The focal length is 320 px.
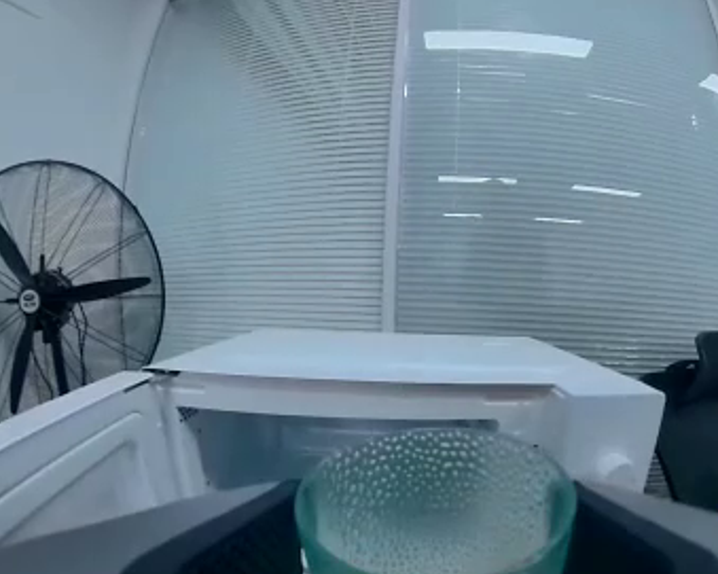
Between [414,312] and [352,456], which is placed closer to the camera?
[352,456]

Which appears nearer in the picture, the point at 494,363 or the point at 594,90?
the point at 494,363

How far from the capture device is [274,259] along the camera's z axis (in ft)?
3.156

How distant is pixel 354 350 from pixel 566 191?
0.737 m

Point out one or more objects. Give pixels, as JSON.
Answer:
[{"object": "dimpled glass cup", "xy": [437, 564]}]

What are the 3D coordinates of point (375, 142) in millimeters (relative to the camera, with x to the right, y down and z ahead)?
(38, -405, 879)

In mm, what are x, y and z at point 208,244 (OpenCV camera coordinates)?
(-485, -142, 1030)

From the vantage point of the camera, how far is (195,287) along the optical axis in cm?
104.5

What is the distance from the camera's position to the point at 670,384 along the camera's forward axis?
1.614ft

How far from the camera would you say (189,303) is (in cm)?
105.2

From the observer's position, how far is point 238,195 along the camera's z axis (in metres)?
1.001

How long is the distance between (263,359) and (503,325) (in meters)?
0.662

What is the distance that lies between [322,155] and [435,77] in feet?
1.276

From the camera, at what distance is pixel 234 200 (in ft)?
3.297

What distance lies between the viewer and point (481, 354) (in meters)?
0.331

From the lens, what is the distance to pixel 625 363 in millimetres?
659

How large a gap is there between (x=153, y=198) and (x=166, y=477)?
1.150 metres

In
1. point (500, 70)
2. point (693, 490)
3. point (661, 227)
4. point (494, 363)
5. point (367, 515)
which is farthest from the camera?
point (500, 70)
